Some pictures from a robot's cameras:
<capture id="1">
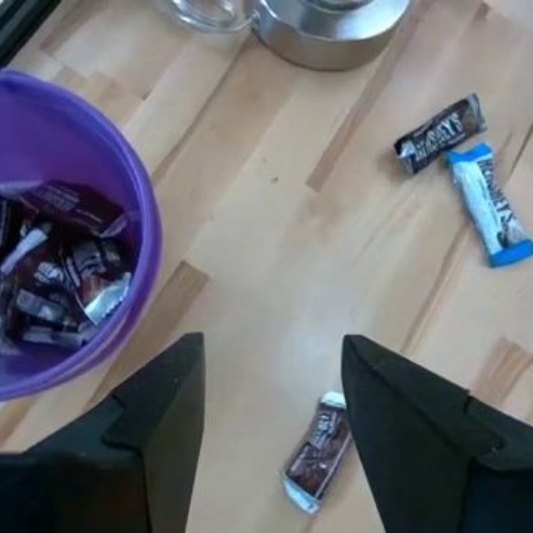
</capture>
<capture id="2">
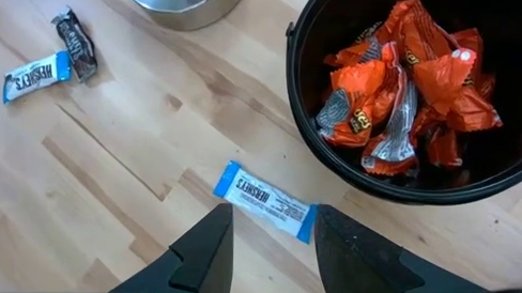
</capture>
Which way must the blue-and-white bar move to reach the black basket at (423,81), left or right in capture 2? Right.
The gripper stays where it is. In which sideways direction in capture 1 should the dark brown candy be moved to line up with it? Left.
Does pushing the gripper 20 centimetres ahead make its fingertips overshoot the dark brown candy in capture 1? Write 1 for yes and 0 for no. 1
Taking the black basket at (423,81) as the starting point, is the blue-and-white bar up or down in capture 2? Down.
